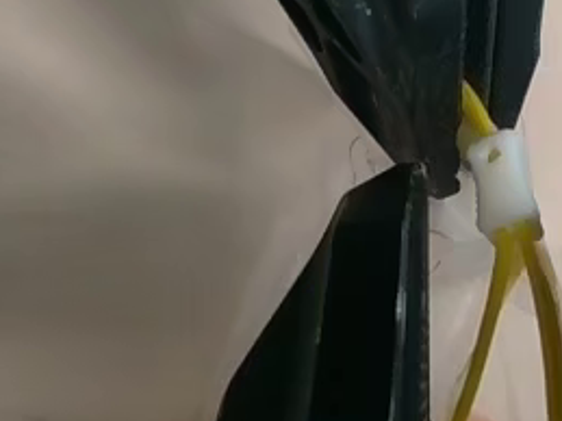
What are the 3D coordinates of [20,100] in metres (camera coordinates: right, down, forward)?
(-0.043, -0.019, 0.150)

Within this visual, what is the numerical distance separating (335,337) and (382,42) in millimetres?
31

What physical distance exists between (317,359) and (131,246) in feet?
0.32

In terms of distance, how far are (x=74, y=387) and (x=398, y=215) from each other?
0.281ft

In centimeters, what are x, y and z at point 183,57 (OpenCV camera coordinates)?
(-2.0, -3.1, 17.9)

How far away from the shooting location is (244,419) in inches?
2.64

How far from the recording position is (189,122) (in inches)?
6.96

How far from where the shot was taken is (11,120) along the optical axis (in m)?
0.15

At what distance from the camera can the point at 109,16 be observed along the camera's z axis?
6.59 inches

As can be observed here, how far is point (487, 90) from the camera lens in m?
0.09

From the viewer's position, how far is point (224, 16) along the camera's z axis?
0.19 meters

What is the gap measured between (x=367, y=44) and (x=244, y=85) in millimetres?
108

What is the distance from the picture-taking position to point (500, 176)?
86 millimetres

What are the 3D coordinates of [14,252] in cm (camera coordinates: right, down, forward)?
(-4.1, 0.6, 14.4)

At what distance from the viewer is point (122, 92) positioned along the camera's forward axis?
166mm

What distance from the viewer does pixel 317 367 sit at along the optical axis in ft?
0.22
